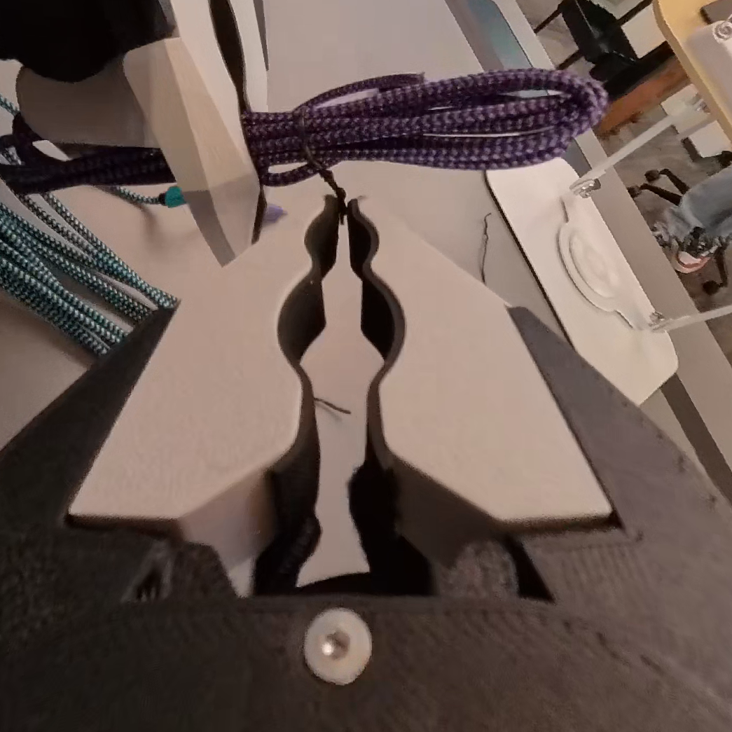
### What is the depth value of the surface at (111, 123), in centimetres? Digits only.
13.5

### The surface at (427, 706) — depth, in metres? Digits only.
0.053

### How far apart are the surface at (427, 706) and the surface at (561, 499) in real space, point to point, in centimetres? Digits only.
2.8

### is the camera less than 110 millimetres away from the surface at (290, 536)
nope

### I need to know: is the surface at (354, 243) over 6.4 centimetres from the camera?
yep

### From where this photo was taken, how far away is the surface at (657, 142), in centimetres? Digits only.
321.5

